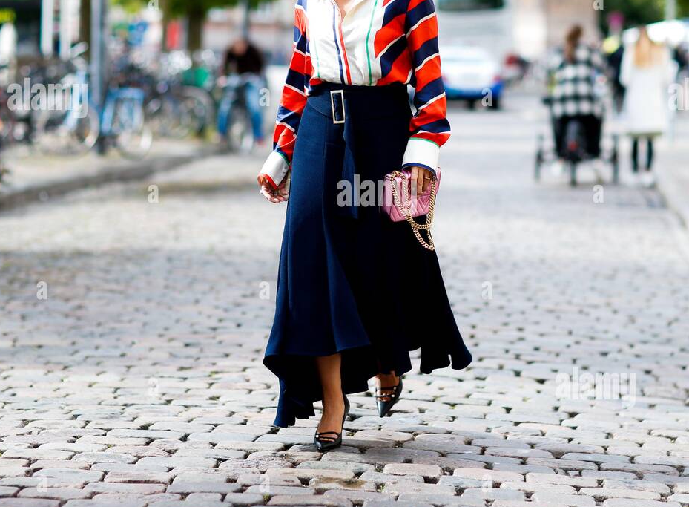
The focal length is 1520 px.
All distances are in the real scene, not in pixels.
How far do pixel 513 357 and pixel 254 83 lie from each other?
16.3m

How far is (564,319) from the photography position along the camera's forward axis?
888 centimetres

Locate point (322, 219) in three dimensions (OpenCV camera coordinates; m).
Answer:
(-0.08, -0.12, 5.34)

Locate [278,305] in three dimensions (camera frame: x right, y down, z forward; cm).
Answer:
(-23, 18, 540)

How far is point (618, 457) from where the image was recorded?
5.68m

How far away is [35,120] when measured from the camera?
20034mm

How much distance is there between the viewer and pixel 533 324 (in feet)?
28.5

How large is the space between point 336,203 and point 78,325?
10.9 feet

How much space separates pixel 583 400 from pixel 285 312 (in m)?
1.89

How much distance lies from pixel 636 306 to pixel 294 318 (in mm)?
4612

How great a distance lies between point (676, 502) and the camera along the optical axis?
4995 millimetres

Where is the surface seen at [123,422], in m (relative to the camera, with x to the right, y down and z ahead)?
(-0.87, 0.66, 6.01)

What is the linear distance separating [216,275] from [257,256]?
1.04 m

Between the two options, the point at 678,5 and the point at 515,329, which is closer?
the point at 515,329

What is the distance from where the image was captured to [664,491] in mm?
5144

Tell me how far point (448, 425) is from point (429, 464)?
0.73 meters

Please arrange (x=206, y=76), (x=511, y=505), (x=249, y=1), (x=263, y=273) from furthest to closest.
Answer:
(x=249, y=1) → (x=206, y=76) → (x=263, y=273) → (x=511, y=505)

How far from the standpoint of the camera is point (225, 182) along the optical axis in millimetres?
18367

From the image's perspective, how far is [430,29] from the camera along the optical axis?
5.31 metres

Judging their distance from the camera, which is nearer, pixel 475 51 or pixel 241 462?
pixel 241 462

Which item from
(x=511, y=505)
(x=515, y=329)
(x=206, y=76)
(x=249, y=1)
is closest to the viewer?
(x=511, y=505)

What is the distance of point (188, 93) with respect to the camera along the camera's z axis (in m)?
25.1

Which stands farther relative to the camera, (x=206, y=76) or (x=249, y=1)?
(x=249, y=1)
